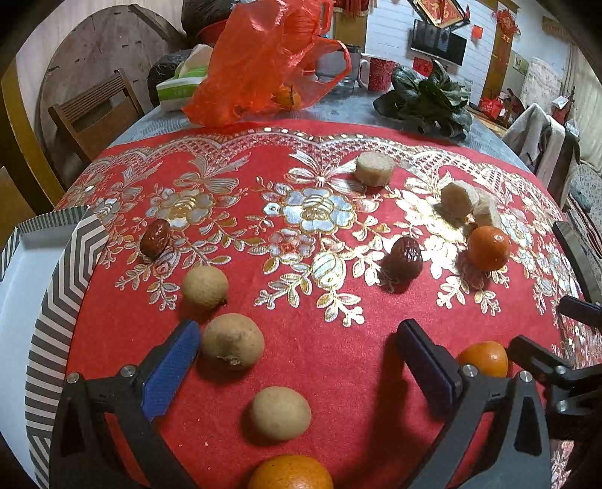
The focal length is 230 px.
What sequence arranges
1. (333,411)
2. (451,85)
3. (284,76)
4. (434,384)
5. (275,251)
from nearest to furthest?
(434,384)
(333,411)
(275,251)
(284,76)
(451,85)

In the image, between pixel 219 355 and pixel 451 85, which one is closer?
pixel 219 355

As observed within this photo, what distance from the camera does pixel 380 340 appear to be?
11.0cm

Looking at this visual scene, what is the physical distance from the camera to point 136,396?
2.00 inches

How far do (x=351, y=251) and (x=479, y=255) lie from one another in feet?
0.299

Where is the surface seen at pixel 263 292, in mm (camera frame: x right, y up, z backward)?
(-20, -22, -127)

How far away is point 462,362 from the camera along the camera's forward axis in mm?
81

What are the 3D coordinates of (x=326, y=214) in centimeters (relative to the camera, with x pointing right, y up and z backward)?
(1.9, 2.7, -16.2)

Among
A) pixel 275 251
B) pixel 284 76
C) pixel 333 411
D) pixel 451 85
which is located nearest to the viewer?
pixel 333 411

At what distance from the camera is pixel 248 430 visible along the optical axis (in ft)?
0.272

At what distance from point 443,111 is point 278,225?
0.296 m

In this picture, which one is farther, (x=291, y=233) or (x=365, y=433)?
(x=291, y=233)

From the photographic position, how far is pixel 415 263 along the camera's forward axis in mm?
121

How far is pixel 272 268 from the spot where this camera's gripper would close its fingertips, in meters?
0.030

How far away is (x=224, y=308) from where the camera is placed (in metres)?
0.120

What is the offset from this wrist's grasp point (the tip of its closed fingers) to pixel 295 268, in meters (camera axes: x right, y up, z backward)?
(-0.002, 0.026, -0.005)

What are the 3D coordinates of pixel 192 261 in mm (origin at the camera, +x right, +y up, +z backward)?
(-69, -6, -138)

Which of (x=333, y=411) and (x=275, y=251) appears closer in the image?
(x=333, y=411)

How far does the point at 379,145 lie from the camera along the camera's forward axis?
0.229 metres

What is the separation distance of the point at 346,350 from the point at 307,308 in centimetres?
3.0

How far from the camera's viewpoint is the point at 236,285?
0.424 feet

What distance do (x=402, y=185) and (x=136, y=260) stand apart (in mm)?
226

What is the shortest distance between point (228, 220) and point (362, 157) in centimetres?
11.9

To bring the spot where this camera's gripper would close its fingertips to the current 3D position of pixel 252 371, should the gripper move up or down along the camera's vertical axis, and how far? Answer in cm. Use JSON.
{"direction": "down", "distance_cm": 2.3}

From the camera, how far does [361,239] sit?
0.148m

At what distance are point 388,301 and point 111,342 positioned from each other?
0.569 feet

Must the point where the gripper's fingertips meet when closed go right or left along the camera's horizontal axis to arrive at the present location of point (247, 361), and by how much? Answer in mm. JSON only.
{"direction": "left", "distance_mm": 21}
